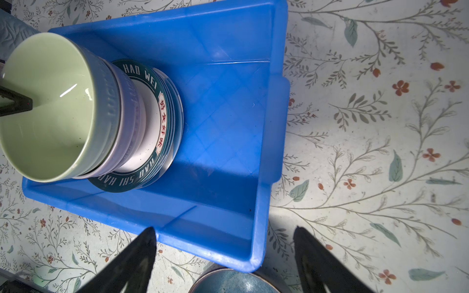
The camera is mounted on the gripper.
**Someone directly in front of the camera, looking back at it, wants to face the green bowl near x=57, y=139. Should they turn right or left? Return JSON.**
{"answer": "right"}

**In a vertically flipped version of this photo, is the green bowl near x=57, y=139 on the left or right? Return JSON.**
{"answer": "left"}

